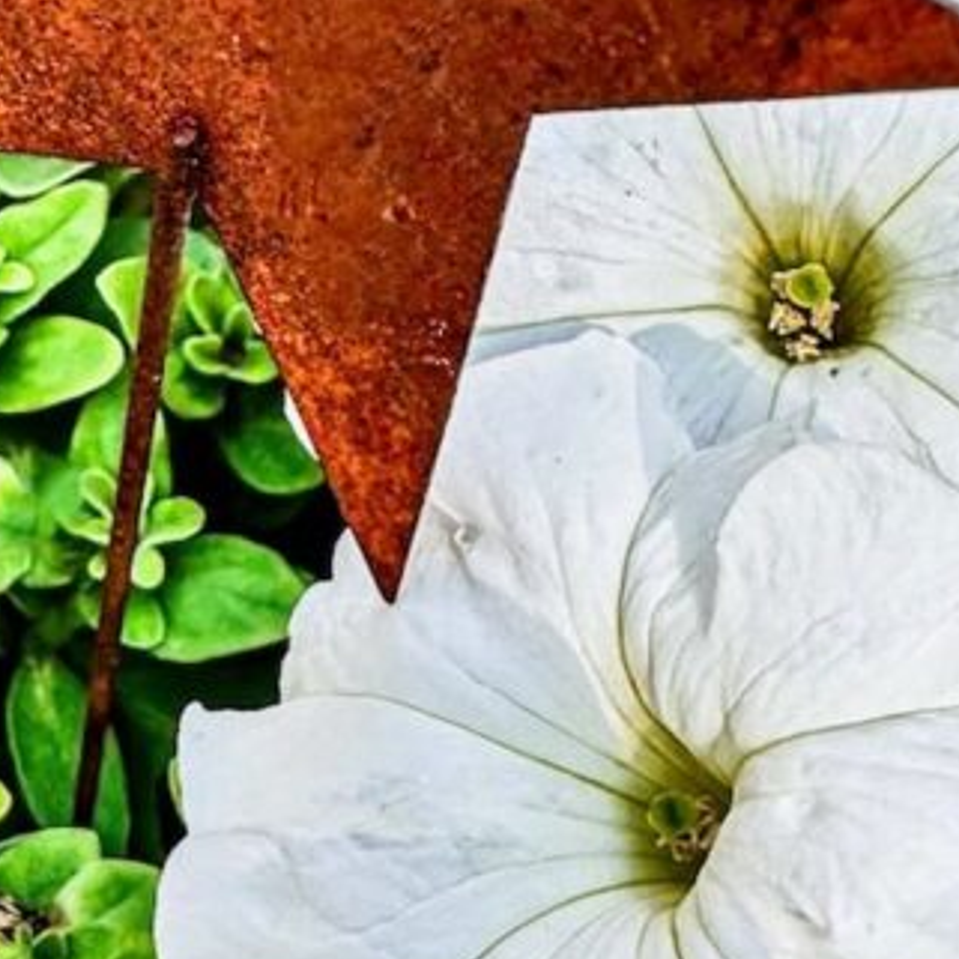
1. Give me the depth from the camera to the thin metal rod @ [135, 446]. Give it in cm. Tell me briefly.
The thin metal rod @ [135, 446] sits about 39 centimeters away.
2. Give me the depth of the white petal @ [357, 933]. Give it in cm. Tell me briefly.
The white petal @ [357, 933] sits about 37 centimeters away.
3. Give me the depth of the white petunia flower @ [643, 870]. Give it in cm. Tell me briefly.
The white petunia flower @ [643, 870] sits about 39 centimeters away.
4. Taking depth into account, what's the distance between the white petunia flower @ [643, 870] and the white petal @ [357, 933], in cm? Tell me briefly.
The distance is about 3 centimeters.
